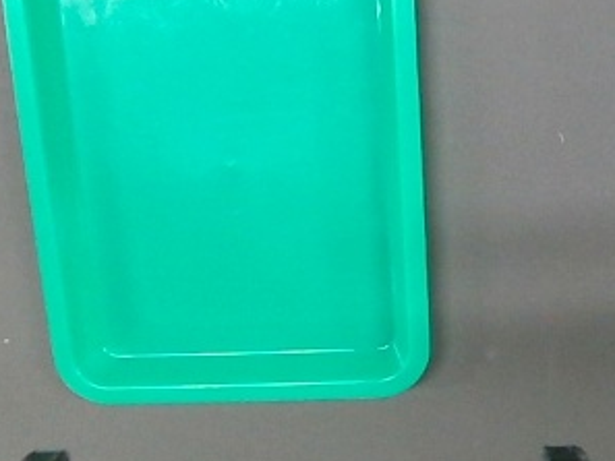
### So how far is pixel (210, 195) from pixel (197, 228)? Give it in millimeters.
26

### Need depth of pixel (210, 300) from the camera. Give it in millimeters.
585

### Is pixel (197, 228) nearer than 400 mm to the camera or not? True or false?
false

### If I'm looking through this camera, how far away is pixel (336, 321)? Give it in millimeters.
574

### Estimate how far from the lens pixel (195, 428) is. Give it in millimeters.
613

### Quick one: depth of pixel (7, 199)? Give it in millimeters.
589

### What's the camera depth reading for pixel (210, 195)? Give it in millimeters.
566

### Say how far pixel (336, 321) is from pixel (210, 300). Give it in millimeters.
92

